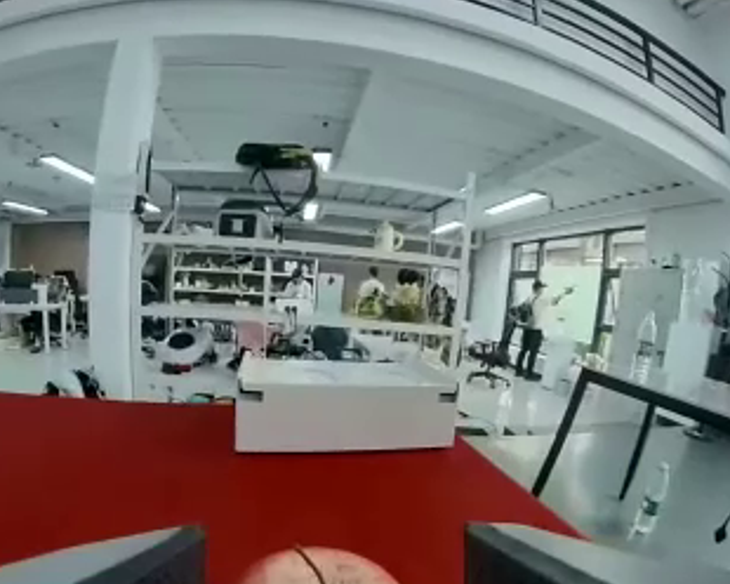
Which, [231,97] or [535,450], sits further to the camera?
[231,97]

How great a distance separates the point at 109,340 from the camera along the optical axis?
1748mm

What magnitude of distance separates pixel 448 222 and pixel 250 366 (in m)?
4.75

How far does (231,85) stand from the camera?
285.5cm

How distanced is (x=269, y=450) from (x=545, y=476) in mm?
1400

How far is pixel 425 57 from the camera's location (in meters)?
2.04

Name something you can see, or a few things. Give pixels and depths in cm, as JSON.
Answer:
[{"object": "white box", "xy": [342, 408], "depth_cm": 35.7}]

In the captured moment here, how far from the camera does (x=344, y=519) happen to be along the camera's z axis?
0.798 feet

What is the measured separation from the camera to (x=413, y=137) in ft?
12.30

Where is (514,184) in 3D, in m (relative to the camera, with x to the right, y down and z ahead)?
(1.848, -1.365, 4.299)

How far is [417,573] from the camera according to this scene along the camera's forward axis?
189 millimetres

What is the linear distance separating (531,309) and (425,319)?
3.54m

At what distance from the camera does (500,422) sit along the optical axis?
3.29m

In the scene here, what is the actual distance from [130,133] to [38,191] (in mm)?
5154

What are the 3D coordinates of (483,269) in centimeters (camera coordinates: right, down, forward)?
(214.8, -43.7, 637.3)

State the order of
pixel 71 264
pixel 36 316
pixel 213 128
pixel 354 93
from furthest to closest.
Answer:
1. pixel 71 264
2. pixel 36 316
3. pixel 213 128
4. pixel 354 93

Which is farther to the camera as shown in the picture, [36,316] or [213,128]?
[36,316]

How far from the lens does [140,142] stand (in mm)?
1838
